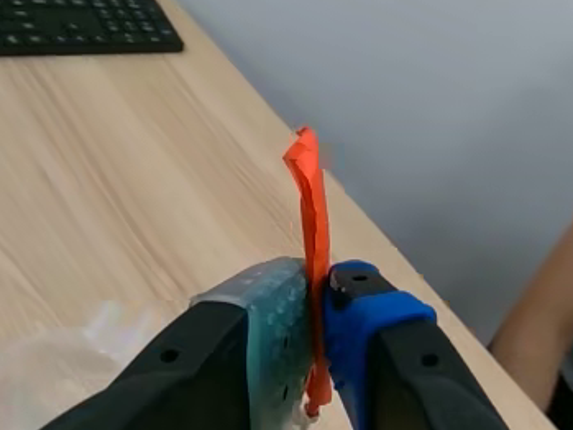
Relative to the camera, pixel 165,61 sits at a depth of 722 millimeters.
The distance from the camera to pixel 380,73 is 878 millimeters.
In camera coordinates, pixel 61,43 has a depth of 669 millimeters.
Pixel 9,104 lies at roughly 603 millimeters from the camera.
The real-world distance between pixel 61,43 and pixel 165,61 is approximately 102 millimeters.
